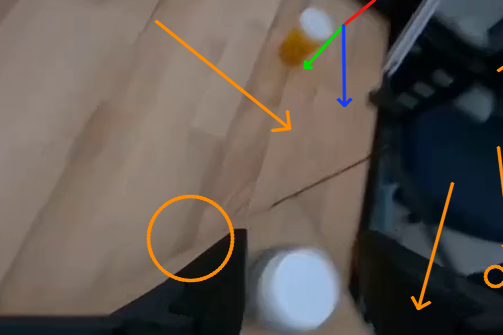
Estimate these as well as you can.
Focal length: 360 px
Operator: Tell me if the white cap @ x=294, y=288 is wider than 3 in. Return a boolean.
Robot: False
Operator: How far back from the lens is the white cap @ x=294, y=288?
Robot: It's roughly 9.1 in from the lens.
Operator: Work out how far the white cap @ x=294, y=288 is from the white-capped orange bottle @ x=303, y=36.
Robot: My estimate is 13.1 in.
